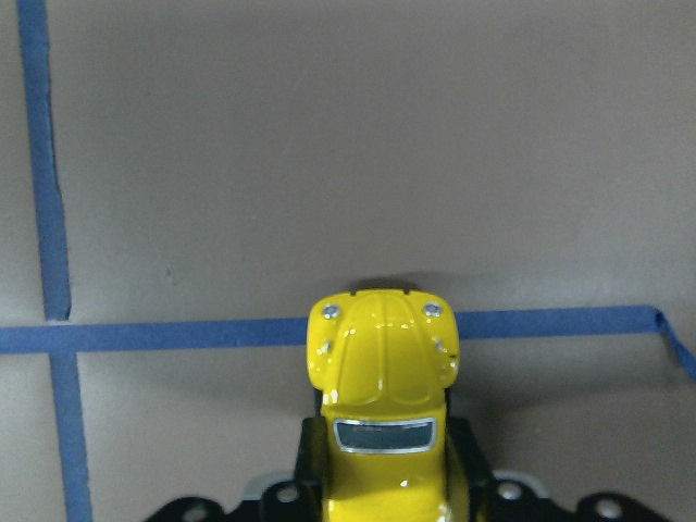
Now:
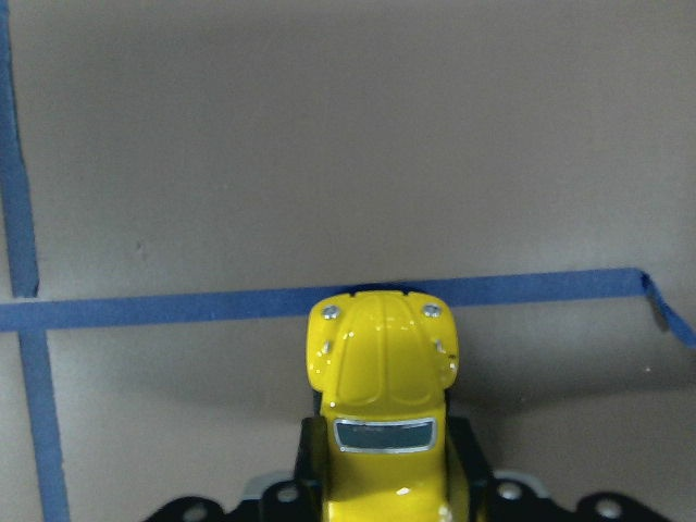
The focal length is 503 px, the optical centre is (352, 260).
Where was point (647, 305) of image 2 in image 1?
[661, 342]
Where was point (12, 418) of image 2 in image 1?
[41, 436]
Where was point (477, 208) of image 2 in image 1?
[498, 244]
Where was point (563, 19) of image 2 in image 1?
[586, 64]
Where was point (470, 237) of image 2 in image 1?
[490, 273]
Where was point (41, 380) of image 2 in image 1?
[71, 400]
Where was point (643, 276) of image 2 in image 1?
[657, 314]
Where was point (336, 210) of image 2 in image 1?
[361, 243]
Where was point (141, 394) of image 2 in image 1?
[167, 416]
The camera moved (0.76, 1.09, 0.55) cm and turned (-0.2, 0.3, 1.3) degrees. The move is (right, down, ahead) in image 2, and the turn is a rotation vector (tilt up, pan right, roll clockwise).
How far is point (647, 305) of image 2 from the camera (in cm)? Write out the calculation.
In image 1: (661, 342)
Lens distortion: small
With the camera's turn undone = (661, 342) rotated by (0.2, -0.3, -1.3) degrees = (659, 333)
Shift in y = 333 − 305 = 28 px
Pixels from centre = 333 − 260 = 73 px
Depth = (focal length × move down − pixels from centre × move ahead) ÷ shift = (503 × 1.09 − 73 × 0.55) ÷ 28 = (548.27 − 40.15) ÷ 28 = 508.12 ÷ 28 = 18.1 cm
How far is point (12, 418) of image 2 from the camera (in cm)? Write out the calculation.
In image 1: (41, 436)
Lens distortion: small
With the camera's turn undone = (41, 436) rotated by (0.2, -0.3, -1.3) degrees = (42, 442)
Shift in x = 42 − 12 = 30 px
Pixels from centre = 42 − 352 = -310 px
Depth = (focal length × move right − pixels from centre × move ahead) ÷ shift = (503 × 0.76 − (-310) × 0.55) ÷ 30 = (382.28 − (-170.5)) ÷ 30 = 552.78 ÷ 30 = 18.4 cm
